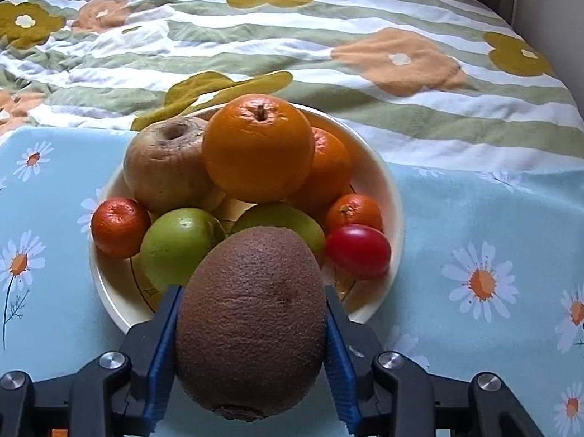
Input: To shift a digital zoom from framing the kiwi to framing the red tomato seen at x=357, y=249, which horizontal direction must the view pan in the image, right or left?
Output: right
Input: In the camera's view, which way would the kiwi need to slide to line up with the red tomato seen at x=357, y=249: left or right?
Output: right
Input: If the picture were mirrored top-to-bottom, would the kiwi then sit nearer the top edge than the red tomato seen at x=357, y=249?
Output: yes
Input: Once the picture is rotated 180 degrees, which would have the larger top-origin y pixel value, the kiwi or the large orange seen at x=257, y=140?
Output: the large orange
